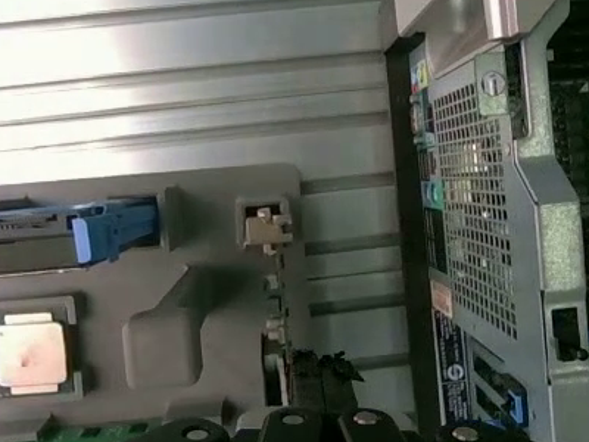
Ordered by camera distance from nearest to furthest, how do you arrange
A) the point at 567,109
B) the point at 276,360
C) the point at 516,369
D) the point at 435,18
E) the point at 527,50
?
the point at 527,50
the point at 516,369
the point at 435,18
the point at 276,360
the point at 567,109

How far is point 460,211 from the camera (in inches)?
11.66

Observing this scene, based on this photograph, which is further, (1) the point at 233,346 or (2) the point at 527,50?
(1) the point at 233,346

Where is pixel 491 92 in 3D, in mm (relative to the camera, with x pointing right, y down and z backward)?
(76, -50, -221)

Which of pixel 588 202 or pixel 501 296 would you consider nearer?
pixel 501 296

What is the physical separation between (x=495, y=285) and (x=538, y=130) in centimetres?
7.4

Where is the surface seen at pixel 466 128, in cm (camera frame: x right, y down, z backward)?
(8.1, -4.4, -27.3)

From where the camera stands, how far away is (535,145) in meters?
0.223

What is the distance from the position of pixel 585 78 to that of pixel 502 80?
17.5 centimetres

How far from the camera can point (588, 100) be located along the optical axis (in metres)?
0.360

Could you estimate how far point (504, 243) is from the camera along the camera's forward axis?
0.244 metres

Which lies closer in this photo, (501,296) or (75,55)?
(501,296)

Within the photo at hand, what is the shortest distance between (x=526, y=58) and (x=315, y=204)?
0.594 feet

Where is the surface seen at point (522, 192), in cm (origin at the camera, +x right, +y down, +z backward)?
(8.6, -1.1, -21.9)

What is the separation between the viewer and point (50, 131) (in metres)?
0.367

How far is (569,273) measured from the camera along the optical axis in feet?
0.696

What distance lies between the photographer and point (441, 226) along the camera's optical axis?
329 mm

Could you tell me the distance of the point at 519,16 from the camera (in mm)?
208

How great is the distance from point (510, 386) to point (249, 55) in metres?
0.245

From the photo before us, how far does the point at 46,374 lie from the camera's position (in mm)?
354

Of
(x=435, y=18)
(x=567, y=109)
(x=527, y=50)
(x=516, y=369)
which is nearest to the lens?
(x=527, y=50)

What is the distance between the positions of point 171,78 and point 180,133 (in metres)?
0.035

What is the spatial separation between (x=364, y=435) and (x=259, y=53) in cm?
30.4
